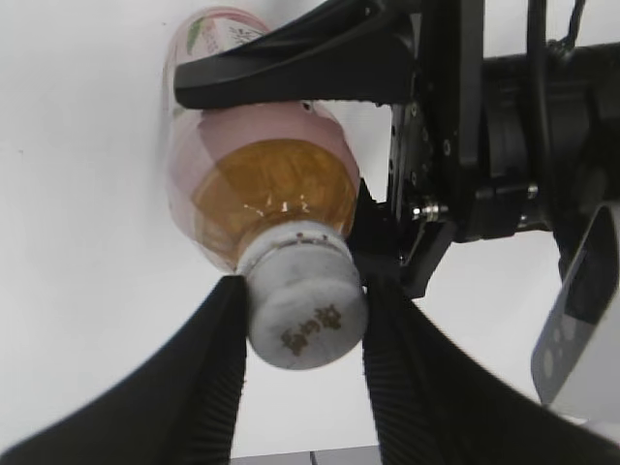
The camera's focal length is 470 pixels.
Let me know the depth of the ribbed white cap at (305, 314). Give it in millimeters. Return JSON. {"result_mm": 108}
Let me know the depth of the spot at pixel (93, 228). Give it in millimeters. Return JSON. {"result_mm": 320}
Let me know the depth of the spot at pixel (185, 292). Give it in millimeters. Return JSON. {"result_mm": 372}
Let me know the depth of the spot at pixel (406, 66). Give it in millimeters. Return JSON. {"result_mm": 137}
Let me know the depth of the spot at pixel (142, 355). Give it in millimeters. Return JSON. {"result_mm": 391}
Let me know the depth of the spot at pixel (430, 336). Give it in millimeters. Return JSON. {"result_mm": 89}
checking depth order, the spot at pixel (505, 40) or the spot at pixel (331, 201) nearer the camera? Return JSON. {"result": "spot at pixel (331, 201)"}
